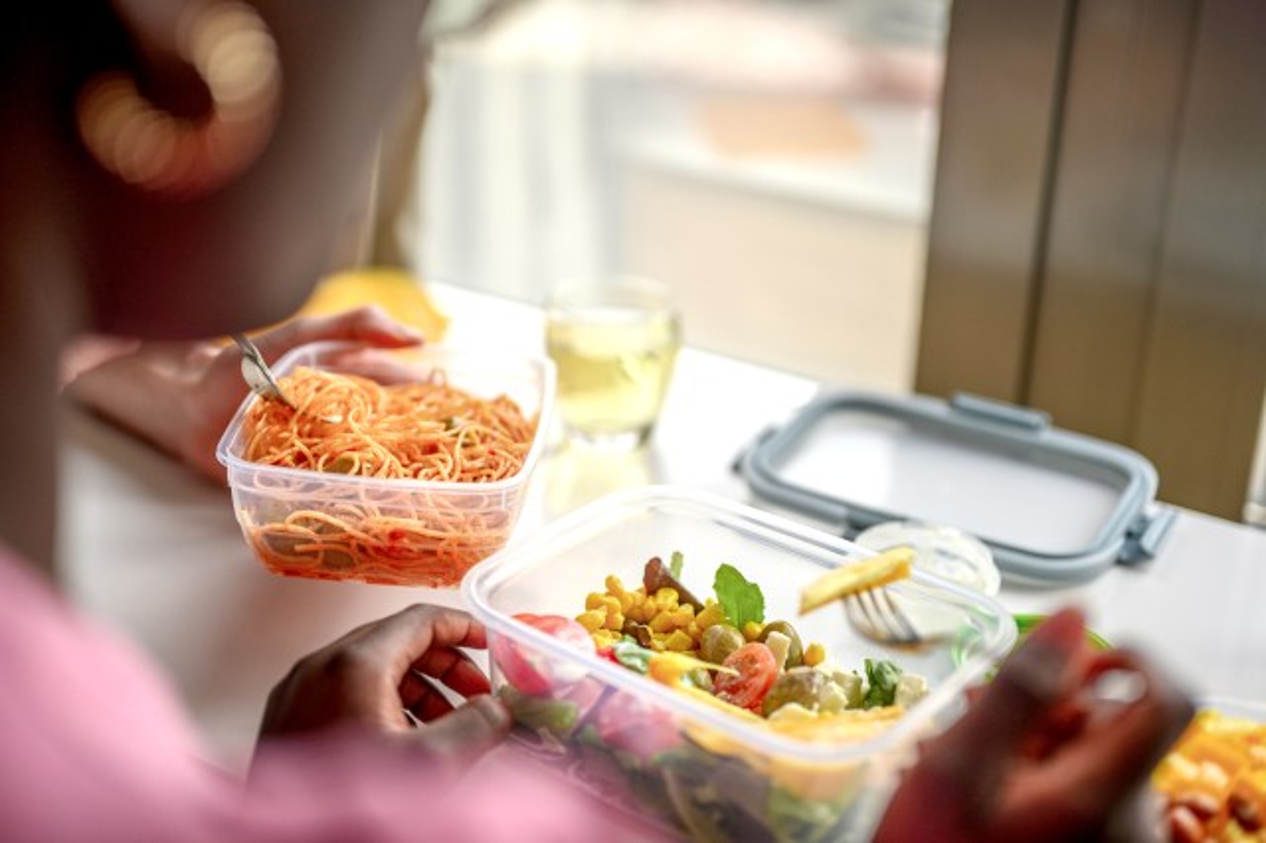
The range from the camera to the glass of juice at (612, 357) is 1.123 meters.
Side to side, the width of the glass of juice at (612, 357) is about 0.083 meters.
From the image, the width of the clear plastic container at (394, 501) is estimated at 0.140 meters.
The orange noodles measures 0.114 meters across.
